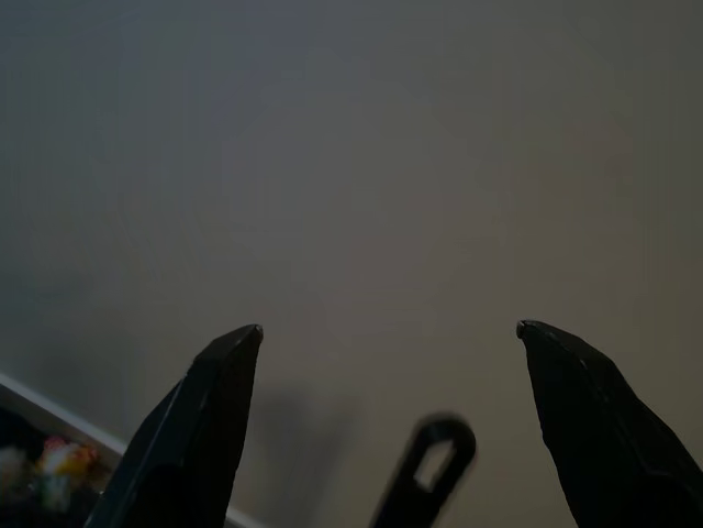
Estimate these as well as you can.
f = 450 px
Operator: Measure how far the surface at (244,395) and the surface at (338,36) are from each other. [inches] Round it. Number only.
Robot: 11
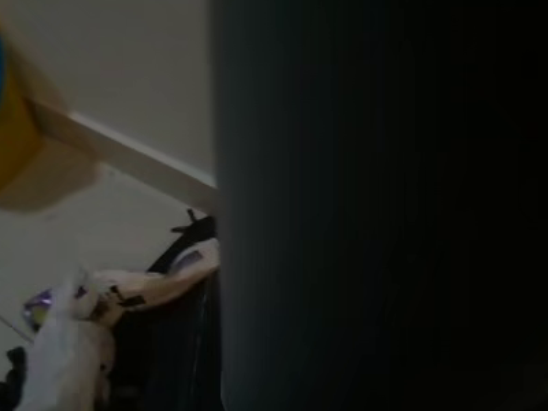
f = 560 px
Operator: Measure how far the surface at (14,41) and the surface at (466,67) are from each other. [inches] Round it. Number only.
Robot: 41
